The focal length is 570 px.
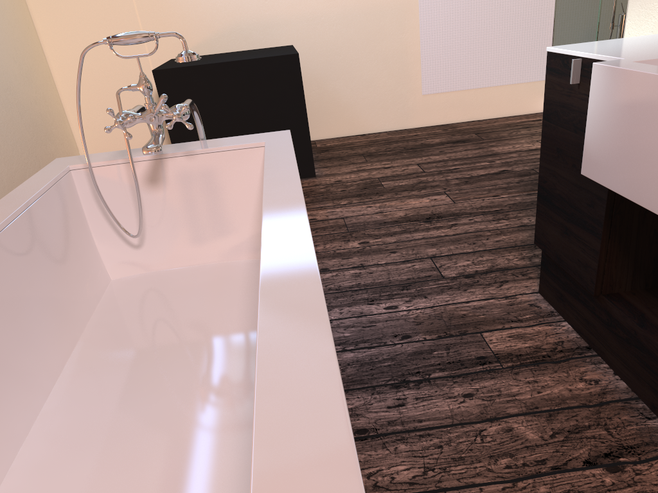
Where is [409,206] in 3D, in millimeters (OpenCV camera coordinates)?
(436, -340, 3076)

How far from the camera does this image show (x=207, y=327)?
153 centimetres

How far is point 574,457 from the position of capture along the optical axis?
1.39m

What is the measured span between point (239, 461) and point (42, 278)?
77 centimetres

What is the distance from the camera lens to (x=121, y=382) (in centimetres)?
134

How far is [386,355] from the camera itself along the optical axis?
184cm

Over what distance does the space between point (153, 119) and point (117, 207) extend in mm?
390

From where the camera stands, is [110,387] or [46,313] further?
[46,313]

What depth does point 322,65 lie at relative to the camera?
451 cm

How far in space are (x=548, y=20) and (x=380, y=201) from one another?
2.54 meters

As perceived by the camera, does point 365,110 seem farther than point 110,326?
Yes

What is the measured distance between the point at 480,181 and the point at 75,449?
2.74 metres

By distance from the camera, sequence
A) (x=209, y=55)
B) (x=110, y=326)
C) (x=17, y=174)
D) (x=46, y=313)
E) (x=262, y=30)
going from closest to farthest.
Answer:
(x=46, y=313) < (x=110, y=326) < (x=17, y=174) < (x=209, y=55) < (x=262, y=30)

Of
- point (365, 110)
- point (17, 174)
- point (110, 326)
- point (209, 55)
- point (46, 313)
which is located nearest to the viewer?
point (46, 313)

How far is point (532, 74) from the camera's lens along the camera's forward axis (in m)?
4.70

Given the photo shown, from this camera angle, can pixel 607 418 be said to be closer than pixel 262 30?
Yes

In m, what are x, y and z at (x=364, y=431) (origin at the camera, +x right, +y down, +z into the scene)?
(0.10, 0.44, 1.54)

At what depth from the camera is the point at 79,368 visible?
4.65 ft

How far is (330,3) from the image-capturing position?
4.33m

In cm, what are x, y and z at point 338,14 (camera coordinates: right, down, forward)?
(7, -196, 437)

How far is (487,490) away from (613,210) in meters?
0.80

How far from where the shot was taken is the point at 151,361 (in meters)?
1.41

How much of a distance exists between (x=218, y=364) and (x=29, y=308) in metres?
0.48
